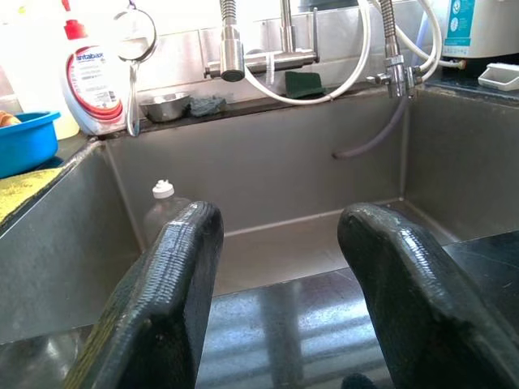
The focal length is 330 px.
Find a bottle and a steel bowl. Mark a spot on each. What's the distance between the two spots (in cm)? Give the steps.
Bottle: at (89, 77), depth ≈ 46.5 cm
Steel bowl: at (168, 107), depth ≈ 50.3 cm
Offset in the image plane ≈ 10.7 cm
Depth offset = 50.3 − 46.5 = 3.8 cm
Total distance = √(offset in the image plane² + depth offset²) = √(10.7² + 3.8²) = 11.4 cm
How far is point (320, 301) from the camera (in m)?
0.121
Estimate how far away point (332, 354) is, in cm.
10.0
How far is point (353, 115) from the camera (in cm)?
55.2
